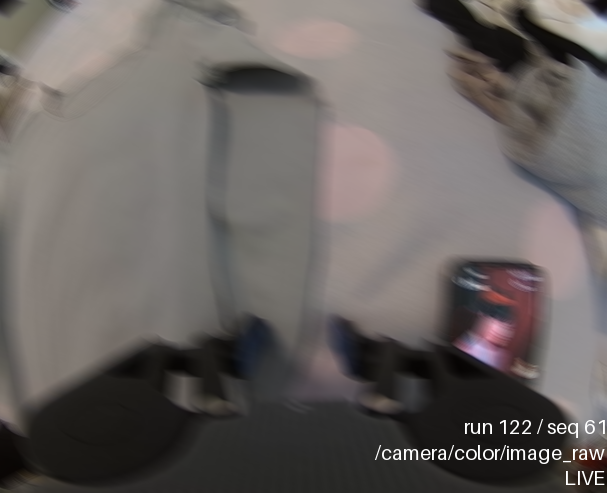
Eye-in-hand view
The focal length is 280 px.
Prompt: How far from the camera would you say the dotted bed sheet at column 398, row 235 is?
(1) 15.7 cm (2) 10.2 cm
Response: (1)

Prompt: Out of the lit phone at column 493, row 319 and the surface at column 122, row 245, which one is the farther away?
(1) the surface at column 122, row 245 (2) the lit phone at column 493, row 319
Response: (1)

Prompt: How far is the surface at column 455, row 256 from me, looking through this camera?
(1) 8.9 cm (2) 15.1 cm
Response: (2)

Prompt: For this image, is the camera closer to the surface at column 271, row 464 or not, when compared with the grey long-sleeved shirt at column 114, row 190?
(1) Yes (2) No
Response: (1)

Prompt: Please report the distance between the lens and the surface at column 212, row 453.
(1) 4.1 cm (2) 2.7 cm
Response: (1)

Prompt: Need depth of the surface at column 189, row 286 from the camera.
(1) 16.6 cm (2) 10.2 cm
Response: (1)

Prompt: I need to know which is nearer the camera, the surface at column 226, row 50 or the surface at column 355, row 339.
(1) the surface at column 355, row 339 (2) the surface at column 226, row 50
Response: (1)

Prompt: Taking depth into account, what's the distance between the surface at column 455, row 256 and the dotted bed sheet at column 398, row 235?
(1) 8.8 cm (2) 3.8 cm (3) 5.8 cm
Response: (2)

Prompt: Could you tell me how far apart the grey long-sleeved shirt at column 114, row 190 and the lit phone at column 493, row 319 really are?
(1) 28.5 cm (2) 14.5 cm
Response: (1)

